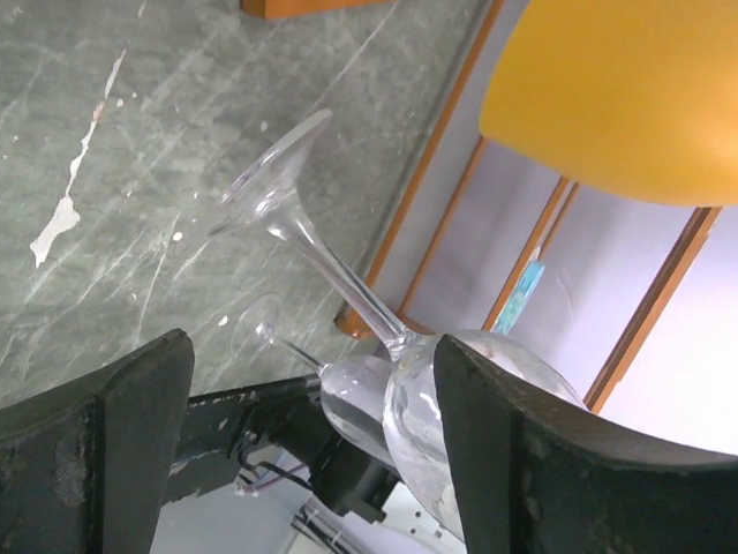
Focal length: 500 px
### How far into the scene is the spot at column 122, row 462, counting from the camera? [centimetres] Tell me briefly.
Around 9.6 cm.

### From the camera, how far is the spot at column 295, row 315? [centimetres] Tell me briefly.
About 50.2 cm from the camera.

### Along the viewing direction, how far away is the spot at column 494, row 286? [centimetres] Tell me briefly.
Somewhere near 73.9 cm.

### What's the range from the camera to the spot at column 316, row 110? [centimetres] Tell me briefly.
It's 37.7 cm away.

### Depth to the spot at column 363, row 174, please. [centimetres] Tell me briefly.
The camera is 49.0 cm from the spot at column 363, row 174.

